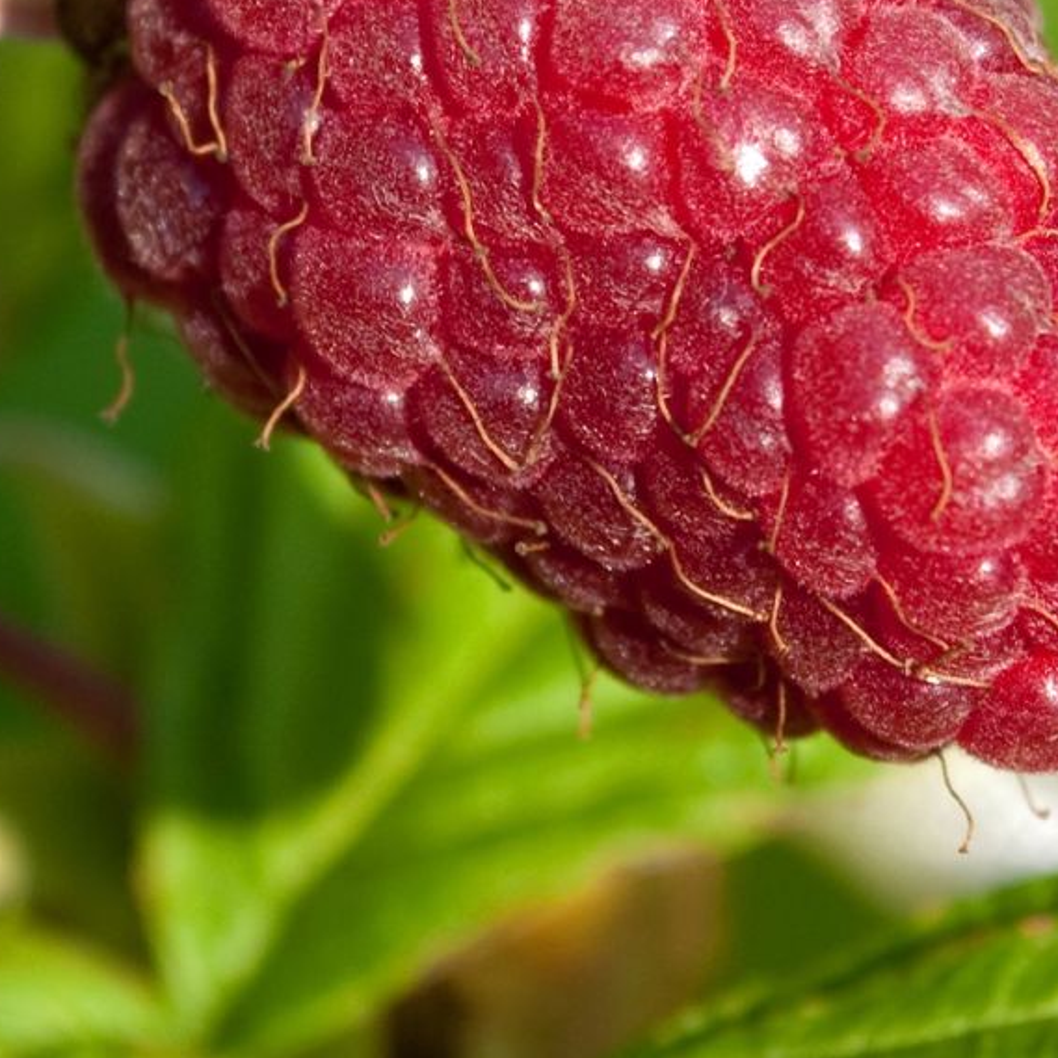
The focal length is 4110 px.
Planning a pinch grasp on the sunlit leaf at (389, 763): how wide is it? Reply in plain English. Close to 0.02 metres.
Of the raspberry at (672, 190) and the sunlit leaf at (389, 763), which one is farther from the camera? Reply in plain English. The sunlit leaf is further away.
